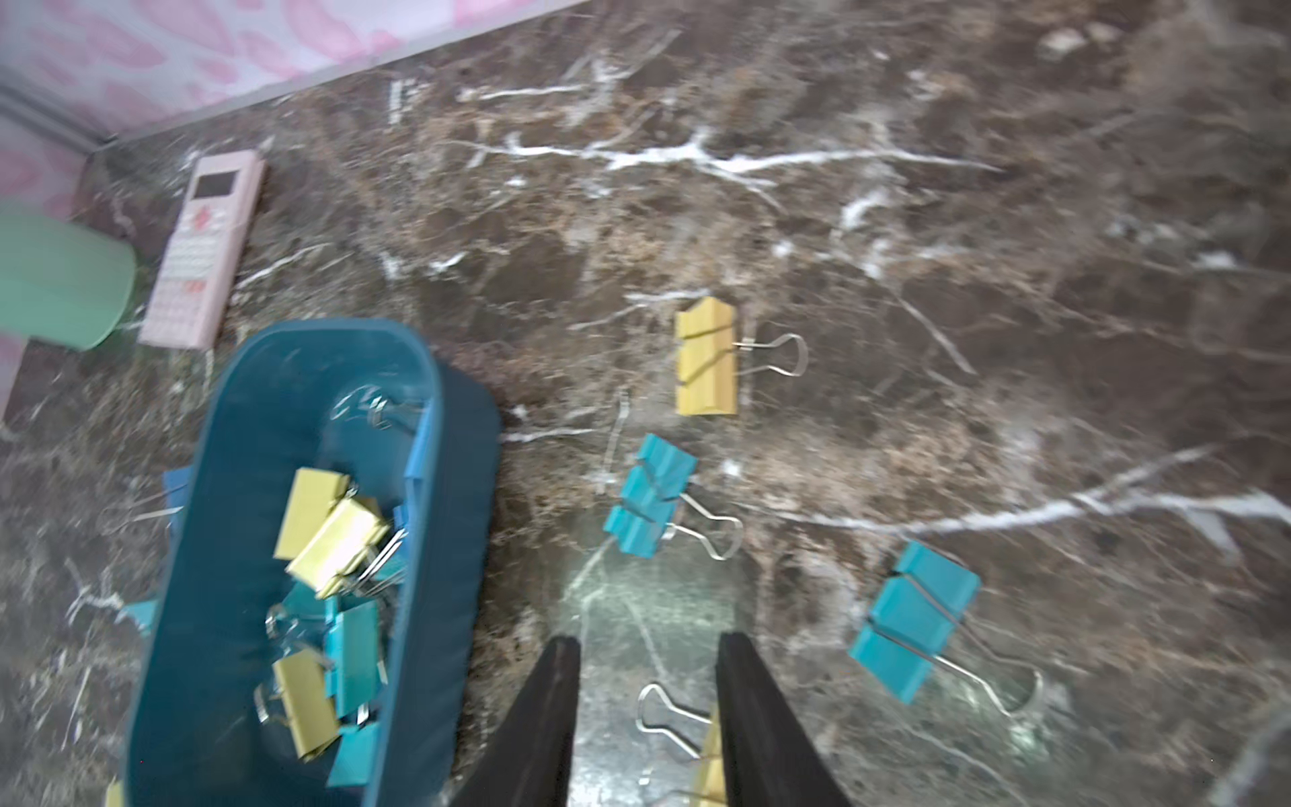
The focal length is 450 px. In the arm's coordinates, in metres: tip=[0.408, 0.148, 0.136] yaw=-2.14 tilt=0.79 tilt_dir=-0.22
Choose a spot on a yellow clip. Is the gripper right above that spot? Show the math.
Yellow clip: at (298, 670)
Spot straight below the gripper: (731, 596)
Offset right in the picture ~ -0.244 m
Offset up in the picture ~ -0.046 m
Picture right, in the arm's axes = (cos(yaw), sin(yaw)) = (cos(-2.14), sin(-2.14)) = (-0.539, -0.842)
Picture up, in the arm's axes = (-sin(yaw), cos(yaw)) = (0.842, -0.539)
Move = offset right * picture right + offset up * picture up = -0.244 * (-0.539, -0.842) + (-0.046) * (0.842, -0.539) = (0.093, 0.230) m
Target = tip + move = (0.408, 0.148) + (0.093, 0.230) = (0.501, 0.378) m
Distance to move = sqrt(0.093**2 + 0.230**2) = 0.248 m
Lined up (within 0.02 m)? 0.248 >= 0.02, so no
